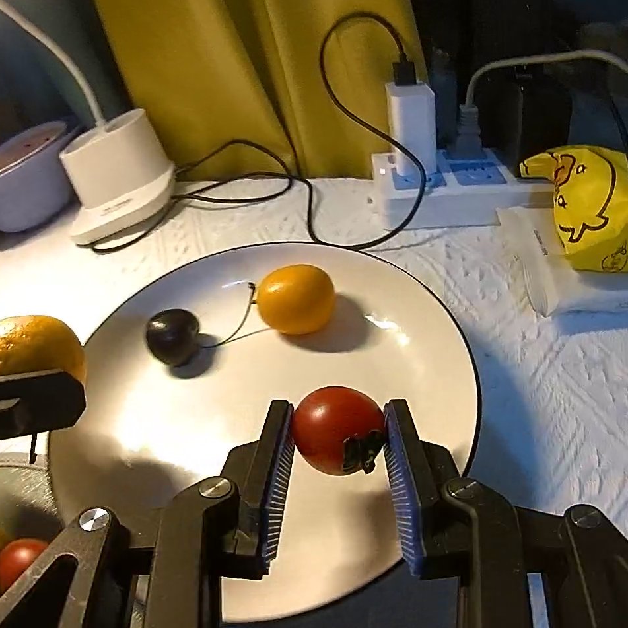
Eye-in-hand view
Determine whether the yellow bag located at (605, 228) is down or up from the red tomato located at (337, 425) in the image.
Answer: up
In relation to the yellow bag located at (605, 228), is the red tomato located at (337, 425) right or left in the image?
Answer: left
Is the yellow bag located at (605, 228) closer to the camera than the power strip? Answer closer if so, farther if not.
Answer: closer
Is the red tomato located at (337, 425) too wide to fit between gripper fingers opened all the way to 5.7 centimetres?
Answer: no
If you use the dark fruit located at (172, 329) as a reference, is the power strip on the left or the right in the photo?
Answer: right
Is the red tomato located at (337, 425) farther from or closer to the camera than the yellow bag located at (605, 228)? State which.
Answer: closer
From what you can see on screen, is the red tomato located at (337, 425) up or down from the dark fruit located at (172, 329)?
Answer: down
Taking the power strip as the starting point, is the dark fruit located at (172, 329) up or down in the frame?
Answer: down
